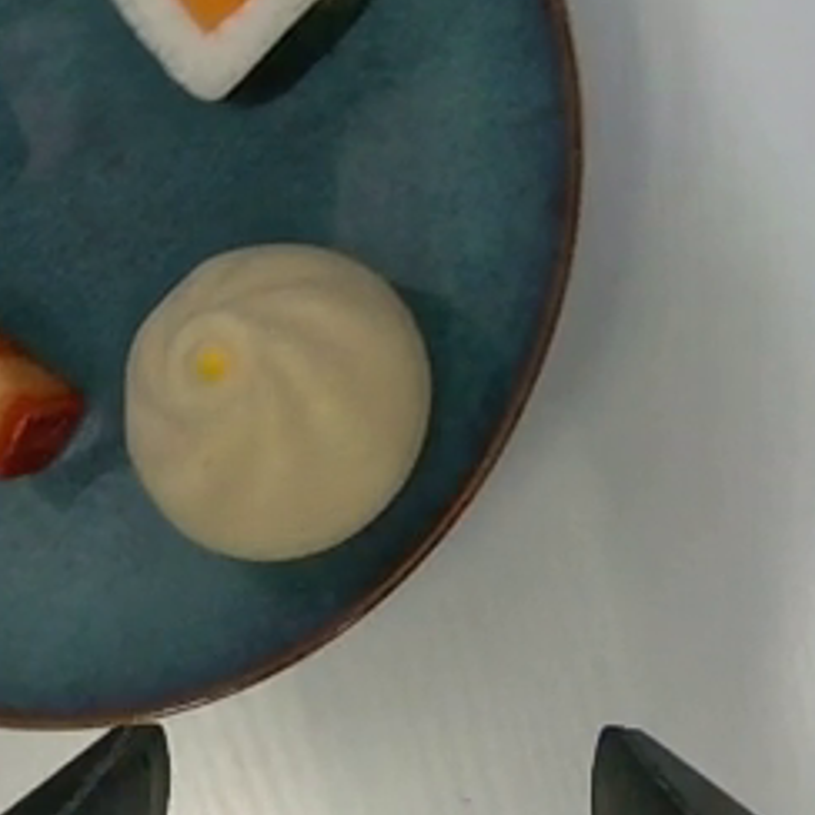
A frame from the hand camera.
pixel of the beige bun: [278, 399]
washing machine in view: no
